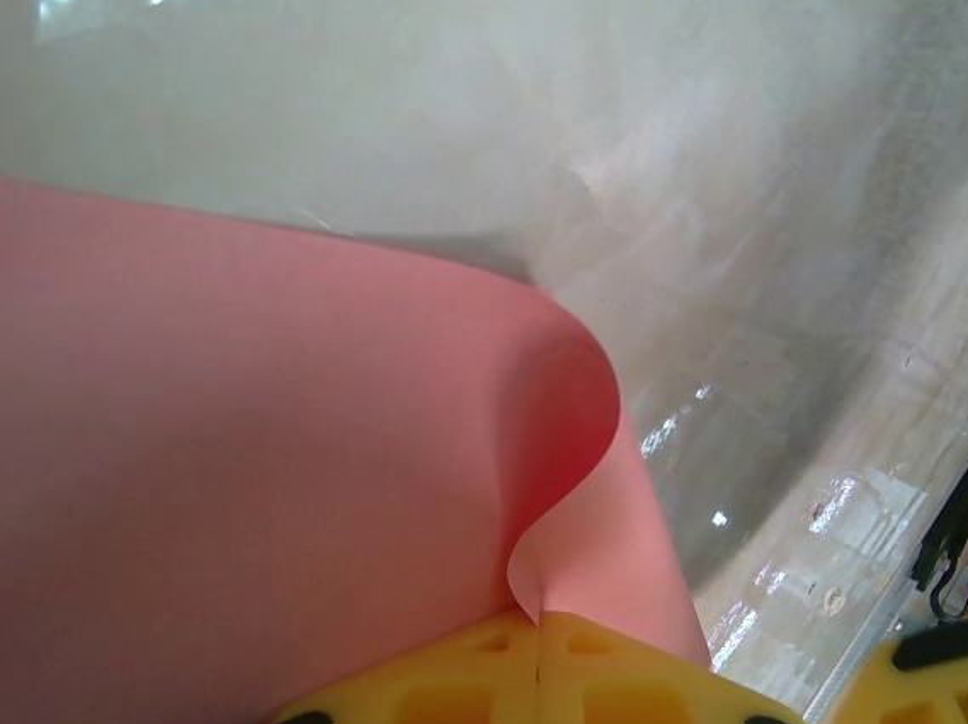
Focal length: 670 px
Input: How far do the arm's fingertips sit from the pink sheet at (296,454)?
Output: 53 millimetres
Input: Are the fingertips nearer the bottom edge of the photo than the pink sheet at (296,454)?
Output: yes
